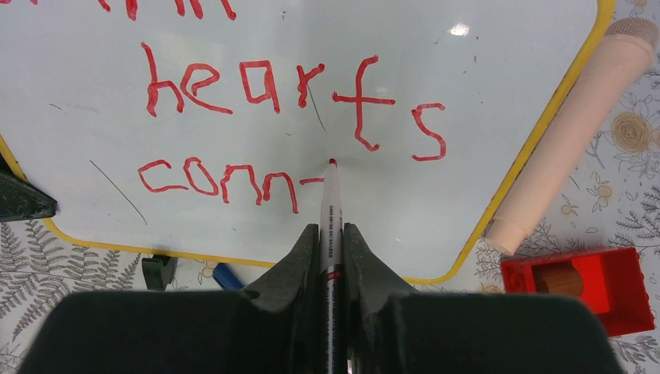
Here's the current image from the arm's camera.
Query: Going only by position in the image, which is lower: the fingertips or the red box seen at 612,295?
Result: The red box seen at 612,295 is lower in the image.
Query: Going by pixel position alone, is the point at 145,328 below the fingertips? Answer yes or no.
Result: Yes.
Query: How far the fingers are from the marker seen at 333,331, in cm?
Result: The marker seen at 333,331 is 6.2 cm away.
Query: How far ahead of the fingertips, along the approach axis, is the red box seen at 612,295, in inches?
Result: Looks like 1.1 in.
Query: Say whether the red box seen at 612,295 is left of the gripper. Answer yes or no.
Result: no
